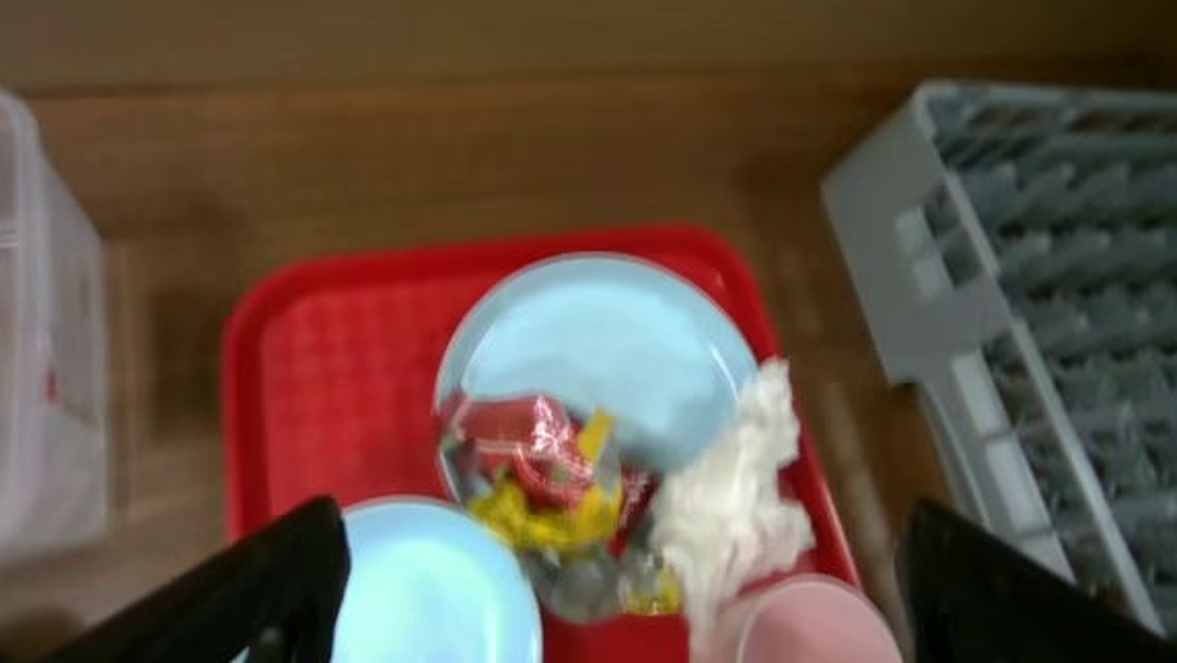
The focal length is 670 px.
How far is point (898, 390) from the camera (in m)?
0.443
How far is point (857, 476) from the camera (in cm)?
40.8
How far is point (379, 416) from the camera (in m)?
0.346
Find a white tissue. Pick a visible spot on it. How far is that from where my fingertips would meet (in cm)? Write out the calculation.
Where the fingertips would meet: at (621, 531), depth ≈ 9.5 cm
White tissue: at (731, 536), depth ≈ 32.3 cm
Ahead = object depth - fingertip depth = 32.3 - 9.5 = 22.8 cm
Right of the fingertips ≈ 5.1 cm
Down from the fingertips ≈ 8.3 cm
Straight-line distance = √(ahead² + right² + down²) = √(22.8² + 5.1² + 8.3²) = 24.8 cm
